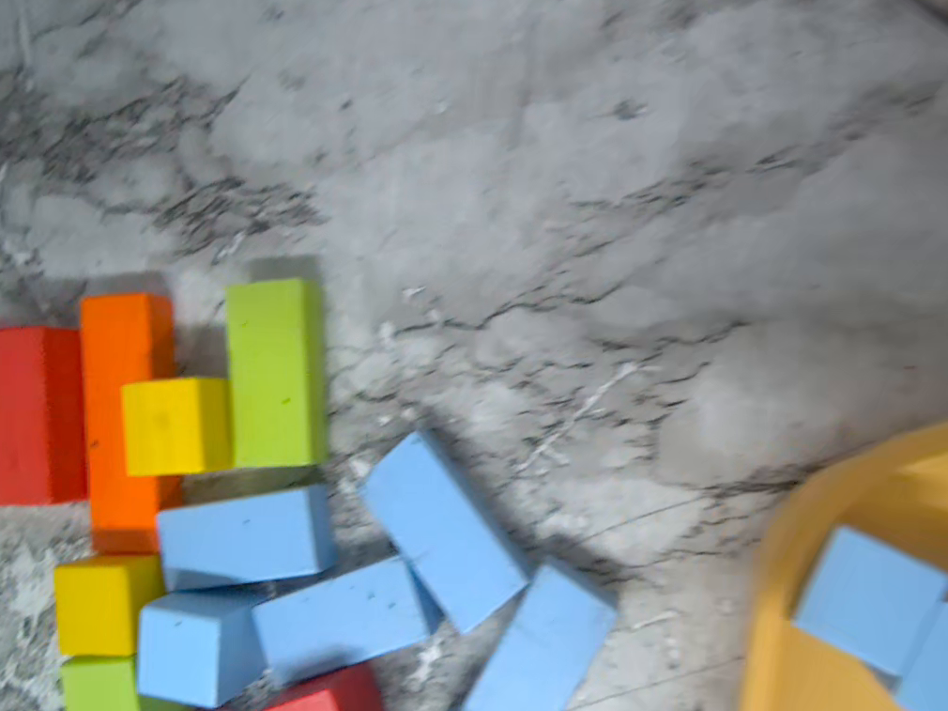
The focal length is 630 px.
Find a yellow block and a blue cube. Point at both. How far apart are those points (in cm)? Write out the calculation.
Yellow block: pixel (105, 590), depth ≈ 22.0 cm
Blue cube: pixel (875, 594), depth ≈ 16.8 cm
Difference in the image plane ≈ 23.9 cm
Depth difference = 22.0 − 16.8 = 5.2 cm
Total distance = √(difference in the image plane² + depth difference²) = √(23.9² + 5.2²) = 24.5 cm
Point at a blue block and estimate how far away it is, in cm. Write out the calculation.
Position in the image: (467, 563)
Edge pixels: (387, 454), (500, 606)
Size in the image = √((500 − 387)² + (606 − 454)²) = 189 px
Real size ≈ 6.1 cm
Depth = focal length × real size ÷ size in the image = 630 × 6.1 ÷ 189 = 20.3 cm
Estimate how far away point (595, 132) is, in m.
0.21
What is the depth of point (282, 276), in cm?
23.6
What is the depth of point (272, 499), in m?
0.22
